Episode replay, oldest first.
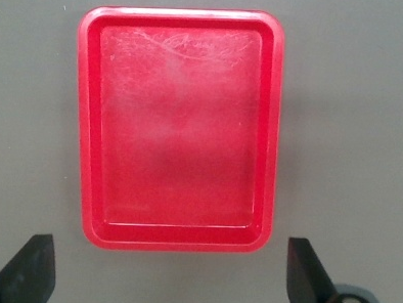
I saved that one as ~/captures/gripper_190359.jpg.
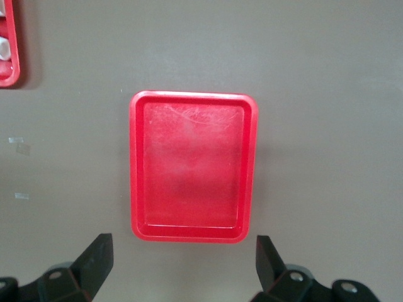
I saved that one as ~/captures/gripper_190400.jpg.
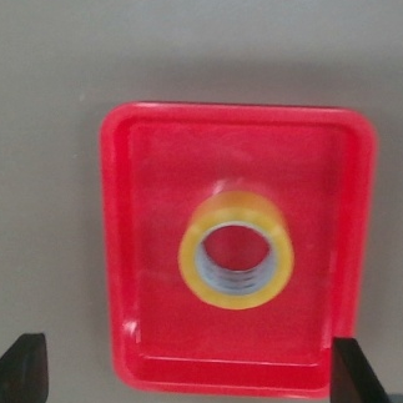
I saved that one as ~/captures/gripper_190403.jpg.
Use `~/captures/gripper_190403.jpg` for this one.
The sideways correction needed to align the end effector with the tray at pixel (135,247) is 85 millimetres left.
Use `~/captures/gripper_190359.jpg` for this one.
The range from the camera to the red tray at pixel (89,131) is 525 millimetres.
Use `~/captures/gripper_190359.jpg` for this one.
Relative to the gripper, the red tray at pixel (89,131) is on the left.
